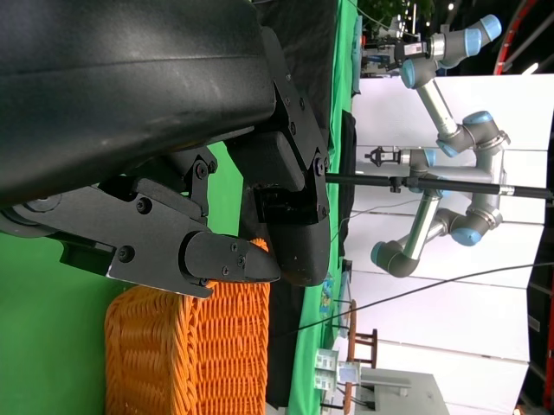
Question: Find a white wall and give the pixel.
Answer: (433, 320)

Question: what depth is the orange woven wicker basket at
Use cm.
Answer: 21 centimeters

